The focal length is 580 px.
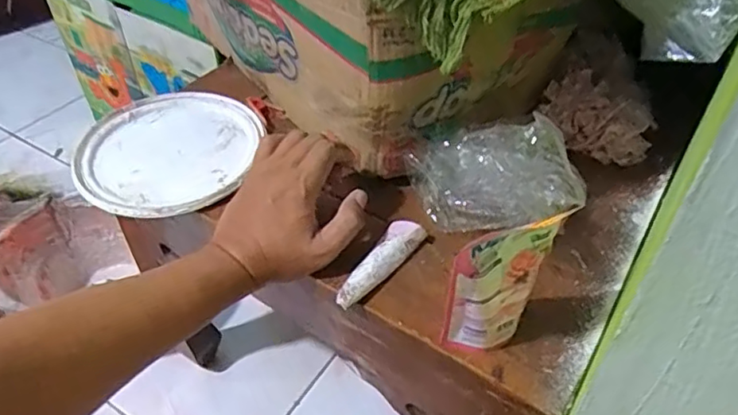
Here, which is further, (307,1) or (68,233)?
(68,233)

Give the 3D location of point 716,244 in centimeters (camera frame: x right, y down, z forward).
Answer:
(12.1, 1.3, 20.2)

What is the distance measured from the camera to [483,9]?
383 mm

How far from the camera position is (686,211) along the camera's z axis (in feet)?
0.66

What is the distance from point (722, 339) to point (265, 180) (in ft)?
1.11

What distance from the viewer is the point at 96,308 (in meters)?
0.35

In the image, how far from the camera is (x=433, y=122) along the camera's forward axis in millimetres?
513

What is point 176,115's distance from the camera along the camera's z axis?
622mm

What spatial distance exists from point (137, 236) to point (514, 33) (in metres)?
0.47

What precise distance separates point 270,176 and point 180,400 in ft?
1.66

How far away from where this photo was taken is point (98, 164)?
57.7 cm

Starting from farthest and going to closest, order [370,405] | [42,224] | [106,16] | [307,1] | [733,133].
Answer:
[106,16]
[42,224]
[370,405]
[307,1]
[733,133]

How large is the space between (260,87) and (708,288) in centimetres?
52.9

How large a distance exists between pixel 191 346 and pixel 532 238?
61.7 centimetres

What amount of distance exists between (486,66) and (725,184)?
34.0 centimetres

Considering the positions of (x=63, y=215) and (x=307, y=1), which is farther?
(x=63, y=215)

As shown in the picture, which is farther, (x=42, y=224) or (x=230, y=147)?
(x=42, y=224)

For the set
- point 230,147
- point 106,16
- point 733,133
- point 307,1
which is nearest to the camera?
point 733,133

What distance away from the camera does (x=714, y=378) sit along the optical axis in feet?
0.79

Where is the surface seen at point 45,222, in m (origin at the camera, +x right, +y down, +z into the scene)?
(-0.523, 0.024, 0.941)

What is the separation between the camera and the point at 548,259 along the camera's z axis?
468mm

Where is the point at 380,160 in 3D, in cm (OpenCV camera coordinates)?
(1.0, -4.2, 52.3)

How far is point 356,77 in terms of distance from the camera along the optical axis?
0.48 meters
